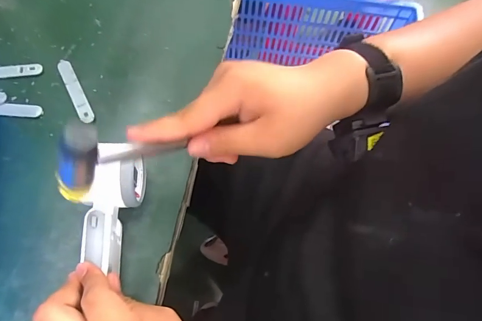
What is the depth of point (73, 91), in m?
0.385
